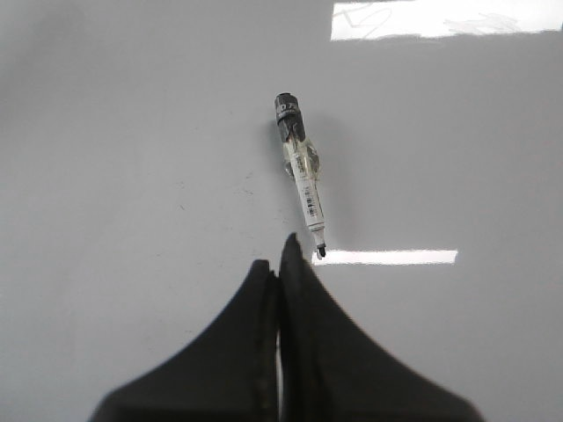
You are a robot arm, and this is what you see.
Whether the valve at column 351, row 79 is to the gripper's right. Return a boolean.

valve not visible

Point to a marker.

column 301, row 171

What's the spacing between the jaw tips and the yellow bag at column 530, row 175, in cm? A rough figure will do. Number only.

no yellow bag in this image

